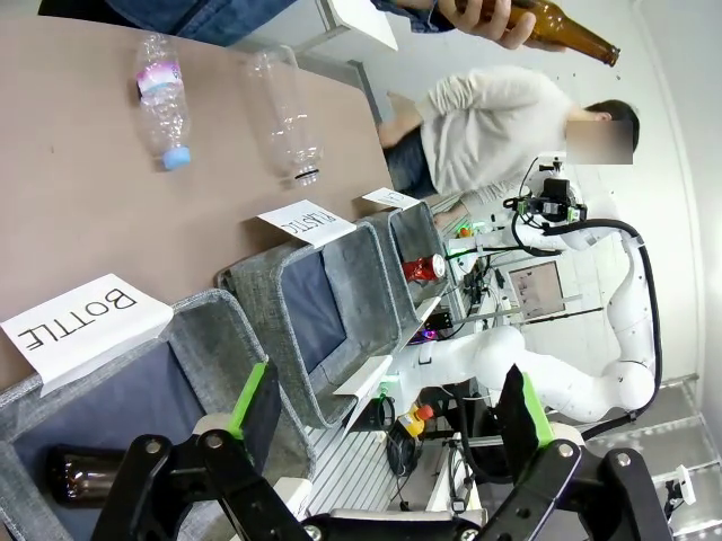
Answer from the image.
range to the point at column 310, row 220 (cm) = 57.2
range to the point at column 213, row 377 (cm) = 42.5
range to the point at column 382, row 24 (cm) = 141.8
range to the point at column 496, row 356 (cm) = 89.3
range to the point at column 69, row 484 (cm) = 23.7
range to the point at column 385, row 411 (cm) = 97.5
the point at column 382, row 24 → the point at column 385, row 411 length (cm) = 141.4
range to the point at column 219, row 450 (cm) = 9.3
